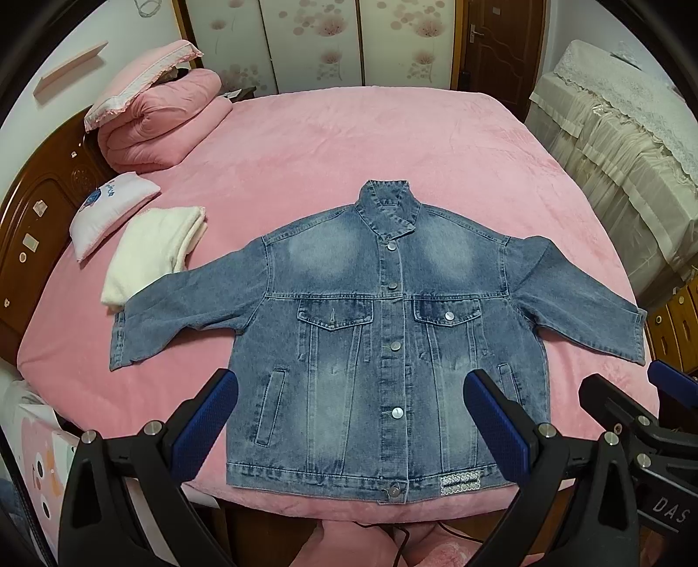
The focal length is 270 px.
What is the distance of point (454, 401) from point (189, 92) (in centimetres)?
153.1

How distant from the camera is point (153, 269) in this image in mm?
514

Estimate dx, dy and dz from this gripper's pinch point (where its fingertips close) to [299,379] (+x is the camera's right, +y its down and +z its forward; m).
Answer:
(-0.077, 0.097, 0.282)

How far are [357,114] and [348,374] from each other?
1030mm

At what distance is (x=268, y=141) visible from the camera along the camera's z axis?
0.875m

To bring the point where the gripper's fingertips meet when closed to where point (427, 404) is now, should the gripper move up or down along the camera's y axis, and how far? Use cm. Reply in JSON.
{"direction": "down", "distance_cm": 12.9}

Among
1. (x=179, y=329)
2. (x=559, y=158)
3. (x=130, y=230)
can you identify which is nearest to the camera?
(x=179, y=329)

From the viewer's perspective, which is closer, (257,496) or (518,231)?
(257,496)

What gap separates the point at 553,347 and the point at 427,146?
704 millimetres

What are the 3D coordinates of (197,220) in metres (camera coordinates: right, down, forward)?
(-0.381, -0.192, 0.595)

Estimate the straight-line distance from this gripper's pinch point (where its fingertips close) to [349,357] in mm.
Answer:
302

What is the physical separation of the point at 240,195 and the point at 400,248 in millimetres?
480

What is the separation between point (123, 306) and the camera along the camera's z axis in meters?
0.500

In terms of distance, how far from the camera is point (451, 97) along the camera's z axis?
3.501 ft

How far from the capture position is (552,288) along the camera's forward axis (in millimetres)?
449

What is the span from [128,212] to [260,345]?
2.582 ft

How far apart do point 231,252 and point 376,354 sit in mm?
391

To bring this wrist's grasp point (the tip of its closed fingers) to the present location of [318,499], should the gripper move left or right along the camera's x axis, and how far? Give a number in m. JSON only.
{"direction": "left", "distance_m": 0.045}

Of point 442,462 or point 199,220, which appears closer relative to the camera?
point 442,462

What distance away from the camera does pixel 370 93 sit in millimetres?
1110

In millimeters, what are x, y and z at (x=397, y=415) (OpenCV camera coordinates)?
(74, 176, 372)

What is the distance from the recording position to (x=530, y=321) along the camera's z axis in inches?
16.73

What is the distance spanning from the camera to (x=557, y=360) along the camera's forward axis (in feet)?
1.254

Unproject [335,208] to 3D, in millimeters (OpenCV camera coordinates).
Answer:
(-30, -207, 615)

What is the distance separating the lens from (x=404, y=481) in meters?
0.312

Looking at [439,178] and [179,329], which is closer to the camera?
[179,329]

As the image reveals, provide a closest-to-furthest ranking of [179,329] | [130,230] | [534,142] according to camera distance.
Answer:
[179,329], [130,230], [534,142]
